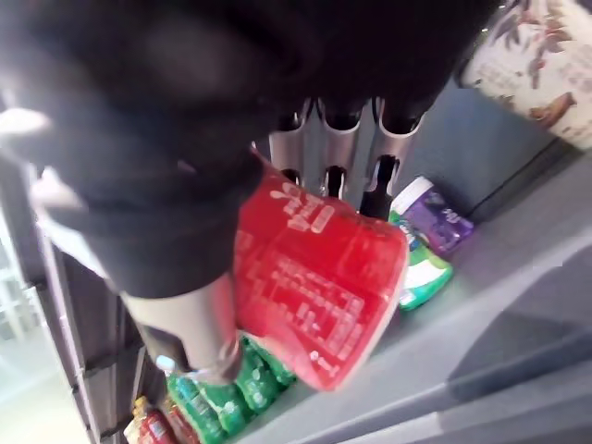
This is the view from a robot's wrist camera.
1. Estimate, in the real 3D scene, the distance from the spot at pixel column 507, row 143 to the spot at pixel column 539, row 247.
about 12.0 cm
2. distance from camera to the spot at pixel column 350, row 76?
about 6.1 cm
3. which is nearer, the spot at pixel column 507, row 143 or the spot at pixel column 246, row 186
the spot at pixel column 246, row 186
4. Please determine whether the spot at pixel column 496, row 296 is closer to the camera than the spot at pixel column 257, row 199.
no
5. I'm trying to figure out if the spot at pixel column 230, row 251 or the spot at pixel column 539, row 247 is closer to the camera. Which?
the spot at pixel column 230, row 251
